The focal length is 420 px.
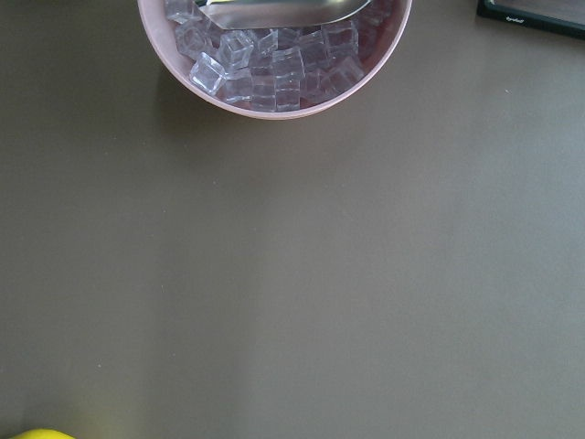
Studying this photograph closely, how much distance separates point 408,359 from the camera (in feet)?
1.29

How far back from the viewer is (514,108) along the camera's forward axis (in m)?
0.39

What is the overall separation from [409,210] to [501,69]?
0.16m

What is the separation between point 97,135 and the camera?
0.40m

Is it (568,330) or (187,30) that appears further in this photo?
(568,330)

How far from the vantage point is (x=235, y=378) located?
1.293 feet

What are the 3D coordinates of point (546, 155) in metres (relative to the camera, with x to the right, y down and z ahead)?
(0.235, -0.059, 0.393)

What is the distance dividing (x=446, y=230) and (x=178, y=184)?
0.25 metres

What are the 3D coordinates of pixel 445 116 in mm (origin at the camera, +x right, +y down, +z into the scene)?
(142, -95, 395)

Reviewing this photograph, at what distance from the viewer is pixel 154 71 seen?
39.9cm

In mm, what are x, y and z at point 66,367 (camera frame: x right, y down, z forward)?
(-214, 140, 396)

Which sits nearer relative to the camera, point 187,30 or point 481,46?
point 187,30

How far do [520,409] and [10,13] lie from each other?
609mm

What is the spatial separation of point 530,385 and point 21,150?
526 mm

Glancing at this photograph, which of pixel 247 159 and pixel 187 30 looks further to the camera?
pixel 247 159

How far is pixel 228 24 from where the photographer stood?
0.33 meters

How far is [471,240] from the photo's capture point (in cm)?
39.3

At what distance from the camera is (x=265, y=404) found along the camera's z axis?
394 millimetres

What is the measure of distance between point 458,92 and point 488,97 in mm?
28

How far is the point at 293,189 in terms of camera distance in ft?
1.30

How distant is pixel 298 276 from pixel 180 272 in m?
0.11
